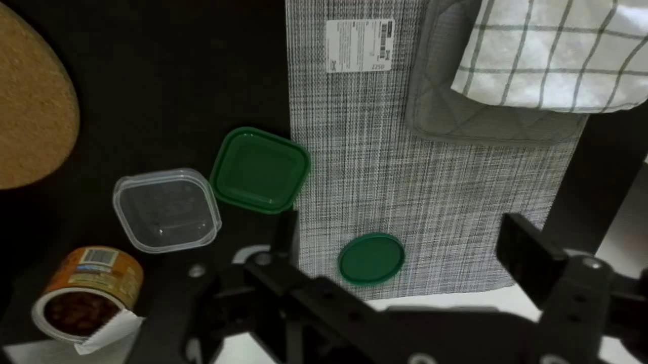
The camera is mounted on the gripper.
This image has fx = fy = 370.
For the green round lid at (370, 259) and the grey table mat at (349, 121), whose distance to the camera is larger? The green round lid is the farther one.
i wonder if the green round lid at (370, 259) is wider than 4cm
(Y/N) Y
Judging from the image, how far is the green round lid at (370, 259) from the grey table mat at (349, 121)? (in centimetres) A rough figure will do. ~20cm
